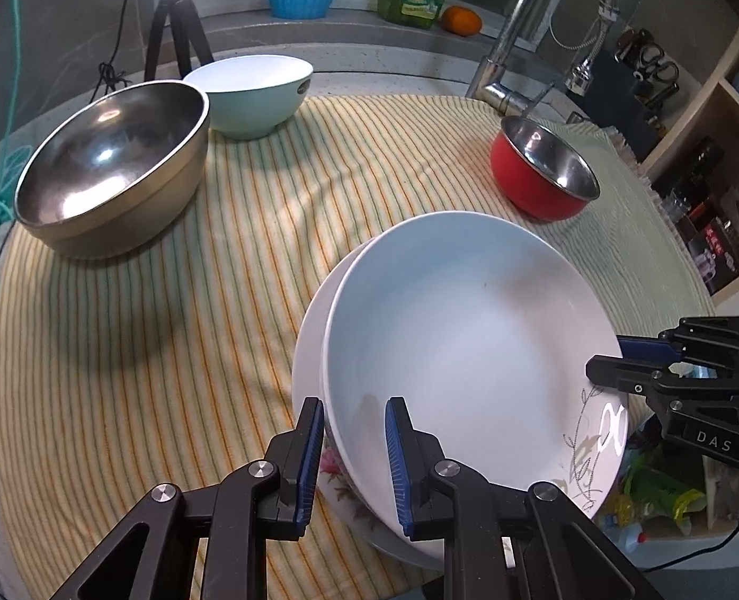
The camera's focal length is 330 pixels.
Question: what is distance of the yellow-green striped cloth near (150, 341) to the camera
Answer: Approximately 146 mm

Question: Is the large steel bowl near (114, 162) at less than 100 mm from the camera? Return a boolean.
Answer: False

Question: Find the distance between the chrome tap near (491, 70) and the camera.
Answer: Approximately 309 mm

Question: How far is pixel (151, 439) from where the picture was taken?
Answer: Approximately 124 mm

